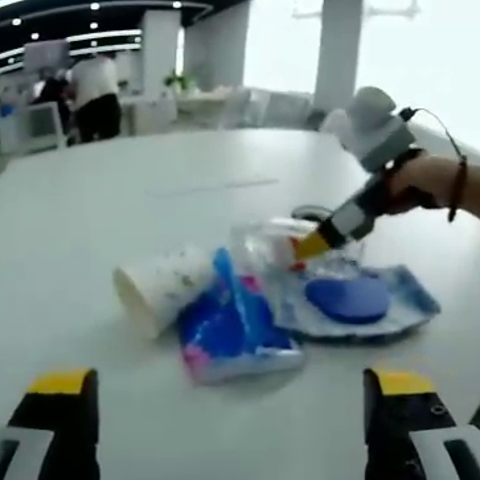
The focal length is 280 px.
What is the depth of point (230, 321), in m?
0.239
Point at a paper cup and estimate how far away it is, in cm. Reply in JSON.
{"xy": [155, 287], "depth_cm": 22.8}
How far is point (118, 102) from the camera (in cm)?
192.9
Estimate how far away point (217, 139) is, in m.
0.963
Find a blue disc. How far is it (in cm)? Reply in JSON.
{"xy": [357, 300], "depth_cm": 29.4}
